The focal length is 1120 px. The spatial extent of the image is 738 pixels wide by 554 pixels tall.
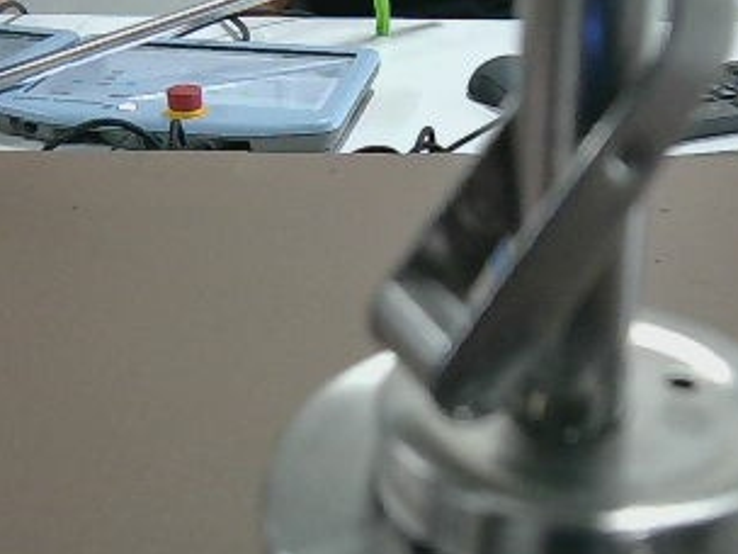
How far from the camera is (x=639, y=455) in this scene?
157 millimetres

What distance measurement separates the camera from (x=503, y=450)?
159 mm

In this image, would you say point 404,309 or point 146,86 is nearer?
point 404,309

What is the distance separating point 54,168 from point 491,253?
20.16 inches

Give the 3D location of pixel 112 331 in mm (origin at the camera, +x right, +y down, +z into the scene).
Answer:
(-106, 23, 474)

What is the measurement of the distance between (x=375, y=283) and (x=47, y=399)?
6.14 inches

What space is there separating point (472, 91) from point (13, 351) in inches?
26.26

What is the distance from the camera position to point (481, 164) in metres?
0.159

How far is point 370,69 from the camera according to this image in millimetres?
1028

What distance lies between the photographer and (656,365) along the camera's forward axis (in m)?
0.176

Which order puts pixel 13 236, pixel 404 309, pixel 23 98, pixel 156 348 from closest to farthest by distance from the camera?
pixel 404 309 → pixel 156 348 → pixel 13 236 → pixel 23 98

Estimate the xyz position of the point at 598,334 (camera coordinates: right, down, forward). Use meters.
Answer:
(0.032, 0.008, 0.157)

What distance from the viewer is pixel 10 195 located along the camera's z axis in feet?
1.957

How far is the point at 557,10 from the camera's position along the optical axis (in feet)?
0.469

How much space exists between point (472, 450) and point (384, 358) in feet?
0.121

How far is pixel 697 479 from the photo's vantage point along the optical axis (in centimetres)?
15.3

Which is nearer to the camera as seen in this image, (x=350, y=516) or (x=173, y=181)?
(x=350, y=516)

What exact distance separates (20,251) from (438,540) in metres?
0.422

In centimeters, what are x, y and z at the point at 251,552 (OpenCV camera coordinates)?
(-3.7, 8.6, 35.4)

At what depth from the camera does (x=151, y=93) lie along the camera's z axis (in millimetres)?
966

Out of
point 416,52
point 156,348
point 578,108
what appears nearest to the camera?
point 578,108

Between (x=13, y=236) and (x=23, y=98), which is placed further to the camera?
(x=23, y=98)

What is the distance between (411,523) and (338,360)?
29.5 cm
